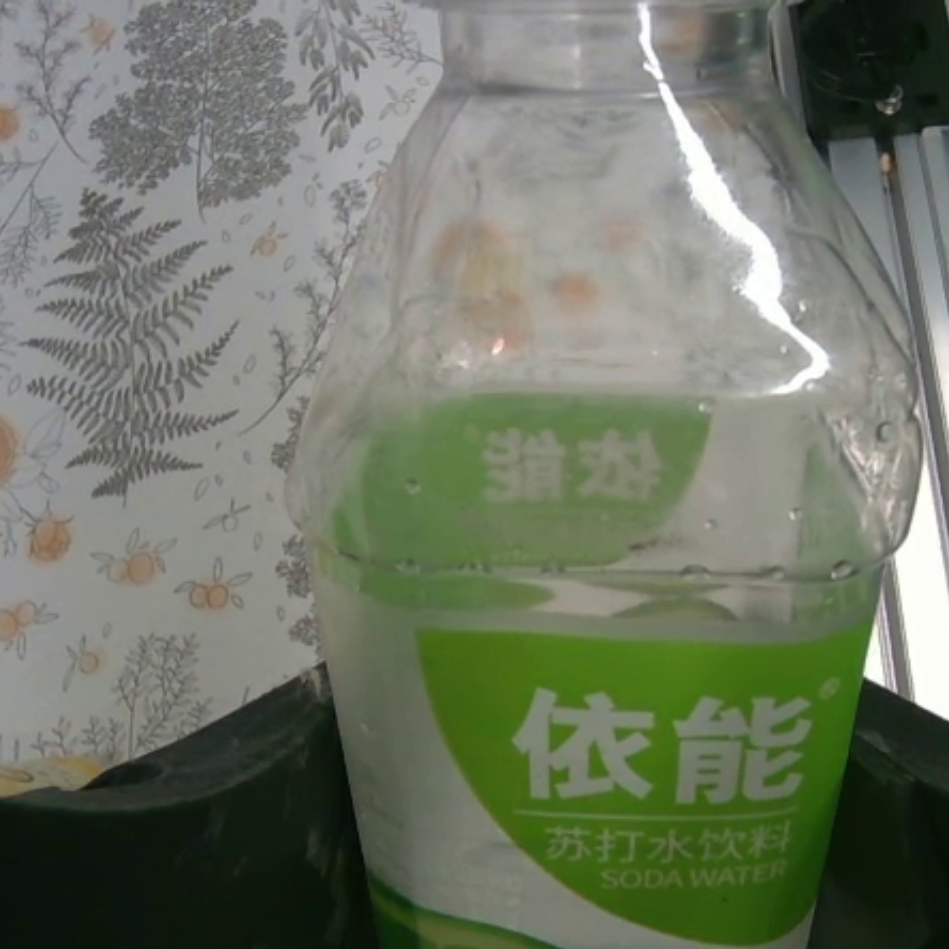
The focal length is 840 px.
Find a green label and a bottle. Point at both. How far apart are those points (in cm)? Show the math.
Green label: pixel (665, 774), depth ≈ 7.8 cm
Bottle: pixel (614, 742), depth ≈ 7.7 cm
Gap in the image plane ≈ 0.6 cm
Depth gap = 7.8 - 7.7 = 0.1 cm
Distance = √(gap in the image plane² + depth gap²) = √(0.6² + 0.1²) = 0.6 cm
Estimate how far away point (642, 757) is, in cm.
7.8
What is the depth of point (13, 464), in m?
0.37
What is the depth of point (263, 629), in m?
0.34
